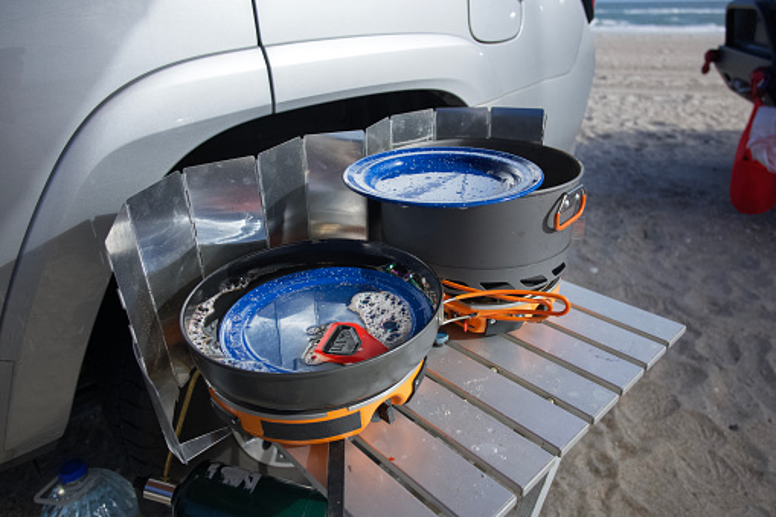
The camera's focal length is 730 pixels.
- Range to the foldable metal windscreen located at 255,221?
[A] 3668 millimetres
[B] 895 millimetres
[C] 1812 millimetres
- B
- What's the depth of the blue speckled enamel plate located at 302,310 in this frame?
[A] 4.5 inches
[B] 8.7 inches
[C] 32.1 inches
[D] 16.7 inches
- C
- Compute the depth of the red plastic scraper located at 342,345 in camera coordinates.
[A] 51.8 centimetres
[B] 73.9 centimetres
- B
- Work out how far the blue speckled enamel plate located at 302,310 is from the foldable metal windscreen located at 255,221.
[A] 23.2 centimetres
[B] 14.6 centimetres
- B
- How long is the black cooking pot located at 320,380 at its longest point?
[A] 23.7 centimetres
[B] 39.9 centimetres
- A
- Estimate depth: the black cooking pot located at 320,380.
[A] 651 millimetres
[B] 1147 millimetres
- A
